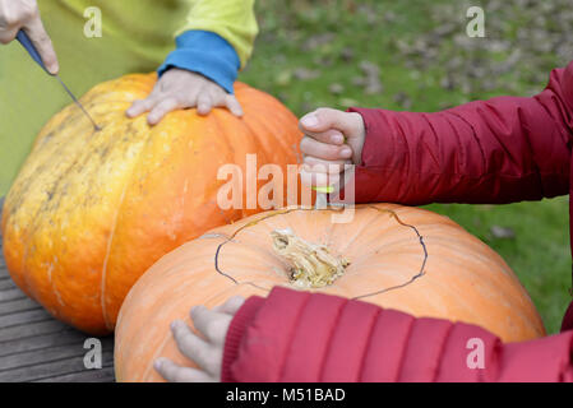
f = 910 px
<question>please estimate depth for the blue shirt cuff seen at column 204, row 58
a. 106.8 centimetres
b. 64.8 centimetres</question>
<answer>a</answer>
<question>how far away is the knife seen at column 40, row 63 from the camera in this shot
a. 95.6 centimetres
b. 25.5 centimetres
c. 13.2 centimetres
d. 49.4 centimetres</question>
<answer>a</answer>
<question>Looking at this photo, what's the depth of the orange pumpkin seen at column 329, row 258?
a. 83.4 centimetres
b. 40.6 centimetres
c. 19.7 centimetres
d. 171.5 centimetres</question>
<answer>a</answer>
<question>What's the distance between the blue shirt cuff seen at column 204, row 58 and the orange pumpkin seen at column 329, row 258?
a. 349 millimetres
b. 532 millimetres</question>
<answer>a</answer>
